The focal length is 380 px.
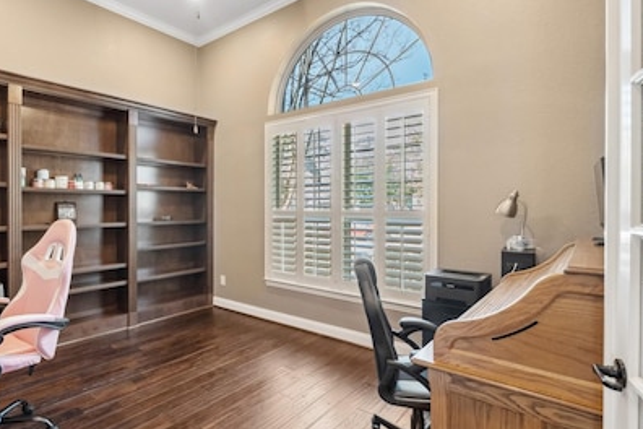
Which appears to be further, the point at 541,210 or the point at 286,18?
the point at 286,18

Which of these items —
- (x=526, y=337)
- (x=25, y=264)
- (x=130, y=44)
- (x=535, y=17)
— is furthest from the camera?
(x=130, y=44)

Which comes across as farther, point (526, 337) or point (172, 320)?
point (172, 320)

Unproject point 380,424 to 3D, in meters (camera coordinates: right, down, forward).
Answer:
(0.30, 1.21, 2.31)

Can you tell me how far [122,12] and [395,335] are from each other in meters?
4.19

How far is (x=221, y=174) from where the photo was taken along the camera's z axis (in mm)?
4603

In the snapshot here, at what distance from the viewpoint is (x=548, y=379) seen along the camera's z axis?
1.27 metres

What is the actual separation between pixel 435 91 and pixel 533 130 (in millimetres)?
757

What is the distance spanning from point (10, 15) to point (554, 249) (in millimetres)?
4789

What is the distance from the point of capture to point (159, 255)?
427 centimetres

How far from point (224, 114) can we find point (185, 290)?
7.45 ft

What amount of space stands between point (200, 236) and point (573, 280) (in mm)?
4152

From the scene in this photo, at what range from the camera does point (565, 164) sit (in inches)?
114

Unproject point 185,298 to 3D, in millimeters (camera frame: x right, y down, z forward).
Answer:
(-1695, 1017, 4378)

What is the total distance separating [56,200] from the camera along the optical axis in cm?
324

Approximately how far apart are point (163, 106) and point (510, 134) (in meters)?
3.47

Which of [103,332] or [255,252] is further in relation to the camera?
[255,252]

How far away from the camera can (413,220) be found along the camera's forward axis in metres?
3.42

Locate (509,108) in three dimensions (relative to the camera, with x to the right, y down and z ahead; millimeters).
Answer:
(1314, -791, 3055)

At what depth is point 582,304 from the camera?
1255 millimetres

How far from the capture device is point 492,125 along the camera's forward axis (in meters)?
3.12

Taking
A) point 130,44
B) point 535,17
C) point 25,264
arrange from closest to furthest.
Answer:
point 25,264
point 535,17
point 130,44

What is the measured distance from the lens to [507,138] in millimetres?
3071
